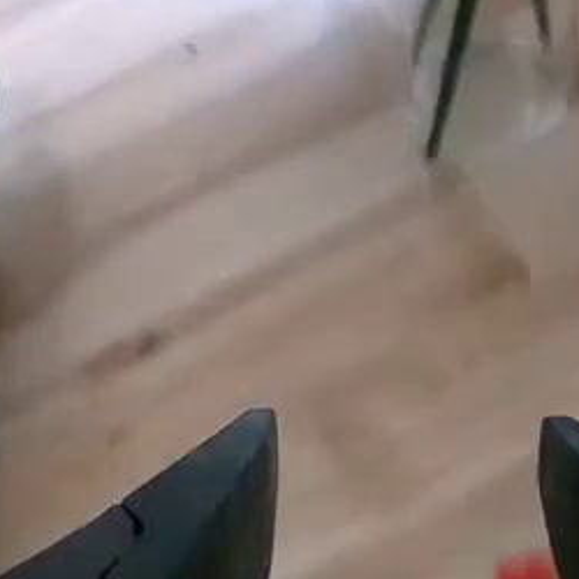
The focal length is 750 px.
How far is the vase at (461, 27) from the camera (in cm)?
25.0
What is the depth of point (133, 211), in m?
0.245
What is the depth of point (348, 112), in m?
0.247
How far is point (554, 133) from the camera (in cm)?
23.0
